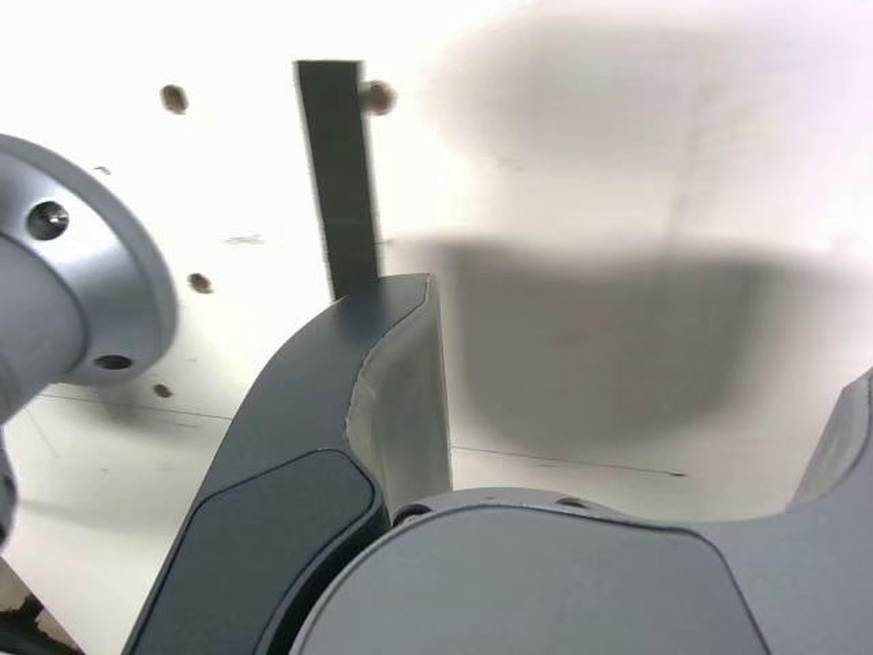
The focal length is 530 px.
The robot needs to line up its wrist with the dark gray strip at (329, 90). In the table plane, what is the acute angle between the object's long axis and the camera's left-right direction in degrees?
88 deg.
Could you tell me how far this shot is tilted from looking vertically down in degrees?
37 deg.
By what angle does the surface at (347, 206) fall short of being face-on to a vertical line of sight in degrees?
1 deg.
